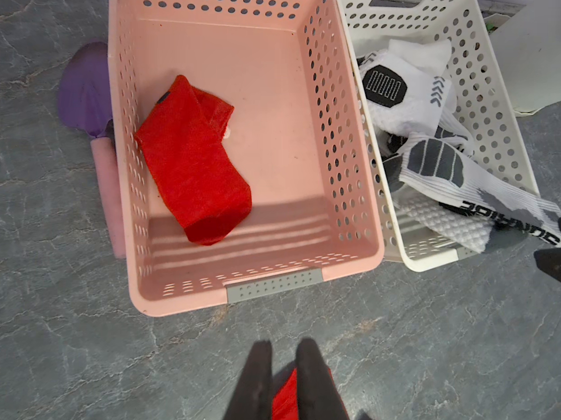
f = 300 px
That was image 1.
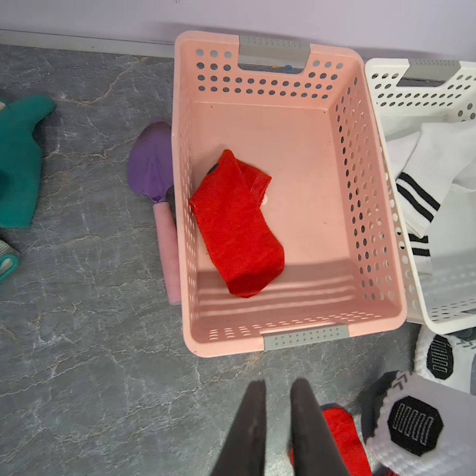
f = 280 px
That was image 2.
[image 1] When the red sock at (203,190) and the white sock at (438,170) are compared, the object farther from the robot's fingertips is the white sock.
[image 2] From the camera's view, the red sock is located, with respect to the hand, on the left.
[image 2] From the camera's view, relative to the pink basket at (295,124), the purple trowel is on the left.
